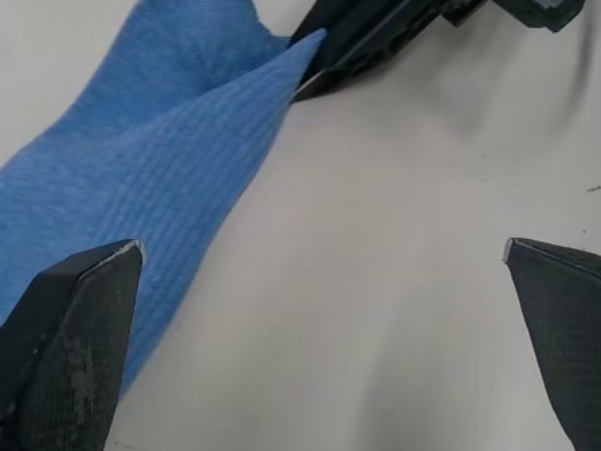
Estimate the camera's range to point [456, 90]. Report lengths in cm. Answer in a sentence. From the lens, point [456, 90] is about 21.6 cm away.
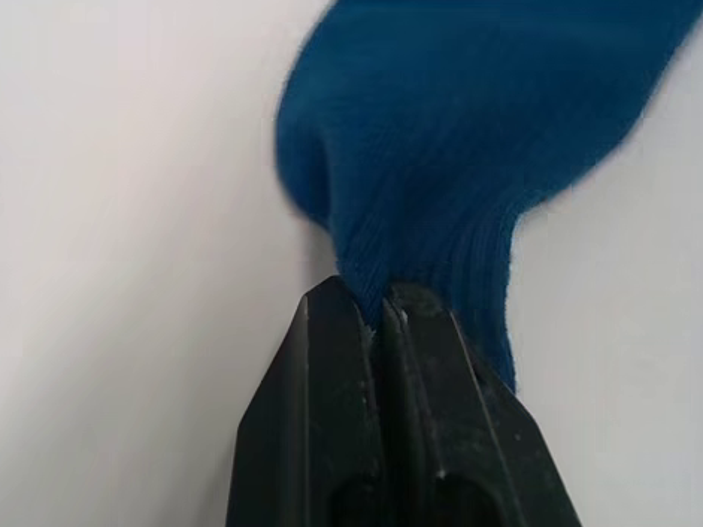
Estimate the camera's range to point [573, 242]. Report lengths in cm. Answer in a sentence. From the lens, point [573, 242] is about 11.3 cm away.
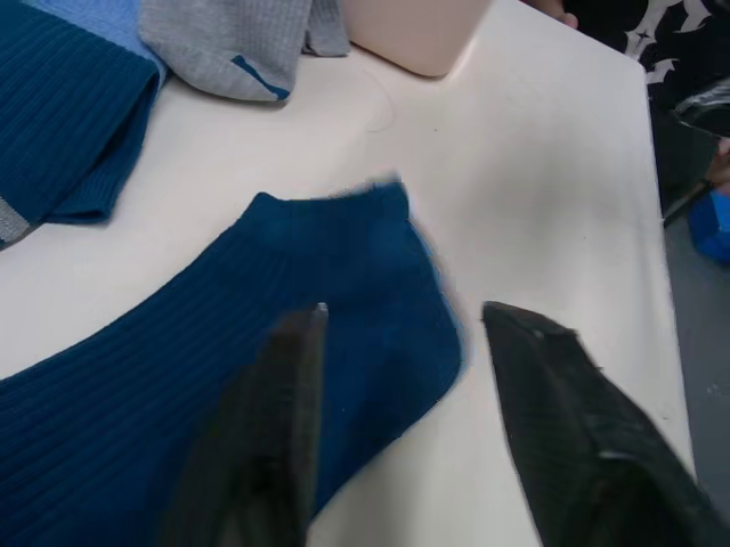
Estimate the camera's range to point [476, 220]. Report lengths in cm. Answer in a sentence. From the lens, point [476, 220] is about 21.8 cm away.
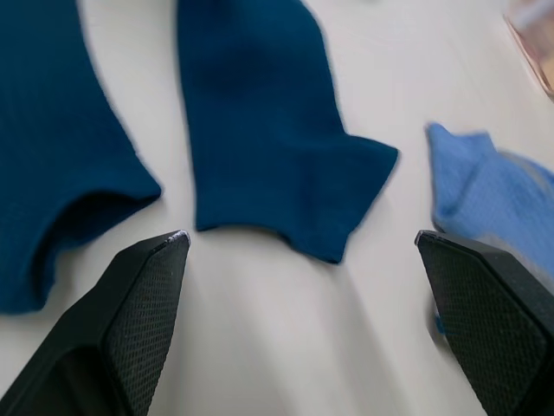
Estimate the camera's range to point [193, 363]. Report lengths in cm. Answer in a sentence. From the lens, point [193, 363] is about 10.7 cm away.
